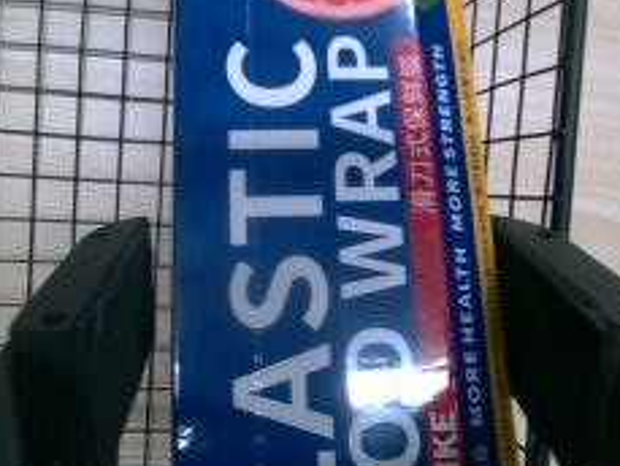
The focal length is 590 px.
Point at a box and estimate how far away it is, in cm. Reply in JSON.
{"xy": [345, 432], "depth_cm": 6.9}
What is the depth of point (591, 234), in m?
0.200
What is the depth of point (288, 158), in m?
0.077
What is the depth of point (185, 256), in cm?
7.4
